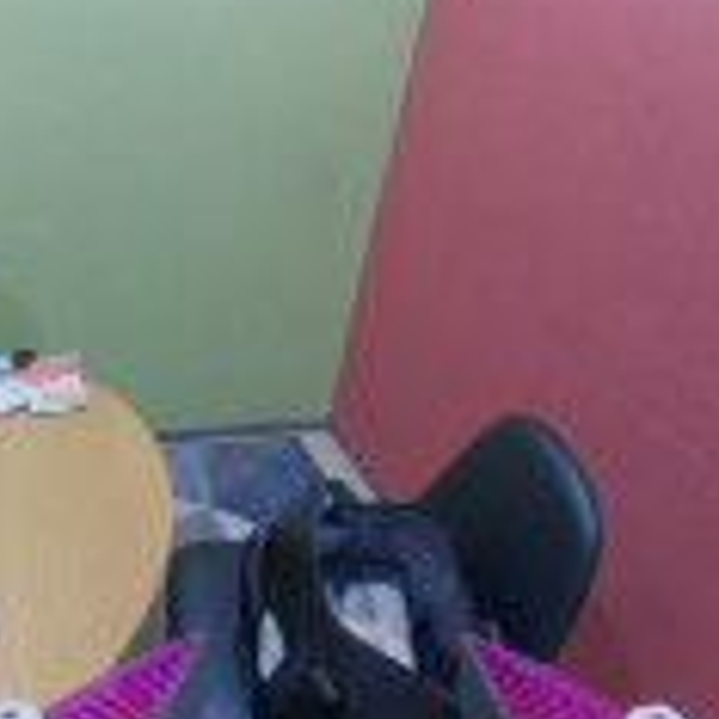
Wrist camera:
1. In three-dimensional space, how far apart are the black chair at column 537, row 519 and the black backpack at column 341, row 654, in millimetres?
roughly 384 millimetres
2. farther from camera: the black backpack at column 341, row 654 or the black chair at column 537, row 519?
the black chair
3. From this vantage point, how far off is the round wooden table at column 15, row 531, in millimetres?
roughly 481 millimetres
